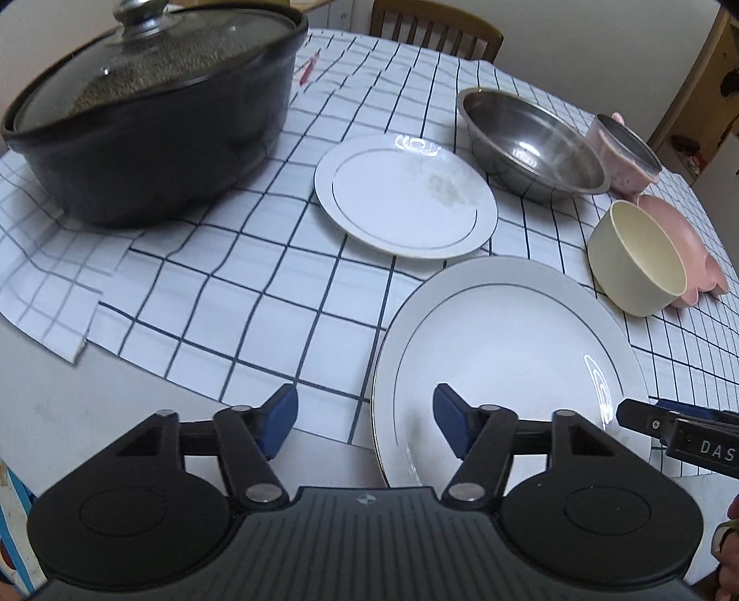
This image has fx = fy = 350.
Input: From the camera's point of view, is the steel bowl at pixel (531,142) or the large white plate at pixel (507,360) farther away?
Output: The steel bowl is deeper.
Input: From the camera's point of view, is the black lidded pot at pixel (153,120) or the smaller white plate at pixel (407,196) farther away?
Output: The smaller white plate is deeper.
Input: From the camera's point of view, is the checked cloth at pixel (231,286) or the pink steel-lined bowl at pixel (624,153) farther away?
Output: The pink steel-lined bowl is deeper.
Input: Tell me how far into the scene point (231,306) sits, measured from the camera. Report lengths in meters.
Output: 0.203 m or so.
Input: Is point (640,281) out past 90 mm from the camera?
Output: Yes
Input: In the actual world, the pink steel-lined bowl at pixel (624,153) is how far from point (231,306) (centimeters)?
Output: Close to 46.0 cm.
